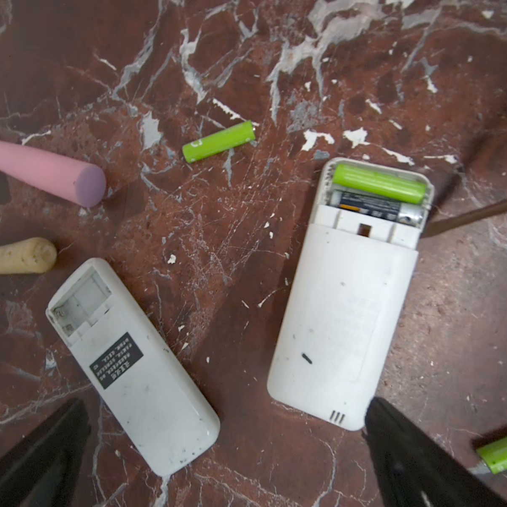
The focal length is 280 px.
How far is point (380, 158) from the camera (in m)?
0.154
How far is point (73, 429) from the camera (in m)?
0.087
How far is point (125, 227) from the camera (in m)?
0.192
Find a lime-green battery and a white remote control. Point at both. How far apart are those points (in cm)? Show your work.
Lime-green battery: at (238, 134), depth ≈ 16.1 cm
White remote control: at (151, 395), depth ≈ 17.4 cm
Gap across the image ≈ 15.4 cm
Depth gap = 17.4 - 16.1 = 1.3 cm
Total distance = √(gap across the image² + depth gap²) = √(15.4² + 1.3²) = 15.5 cm
